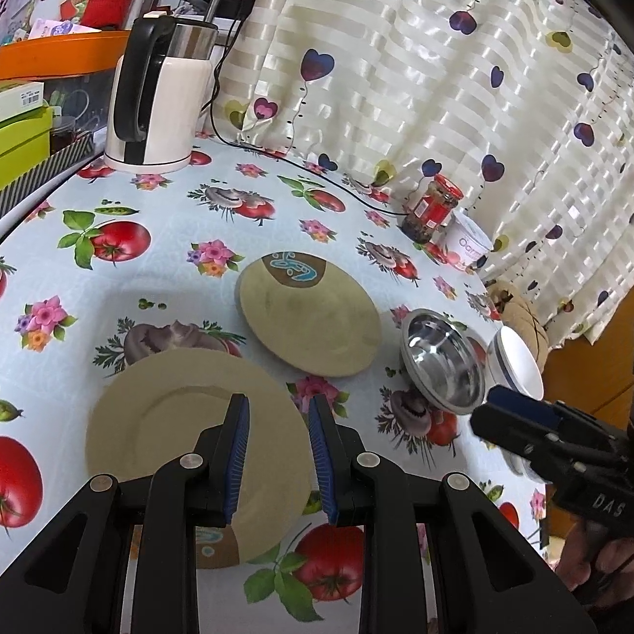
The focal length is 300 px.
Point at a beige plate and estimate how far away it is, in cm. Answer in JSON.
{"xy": [303, 307], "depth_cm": 29.6}
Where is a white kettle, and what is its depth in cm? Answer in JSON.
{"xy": [173, 102], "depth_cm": 29.4}
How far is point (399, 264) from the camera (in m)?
0.435
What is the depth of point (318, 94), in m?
0.408
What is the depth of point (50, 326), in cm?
19.8
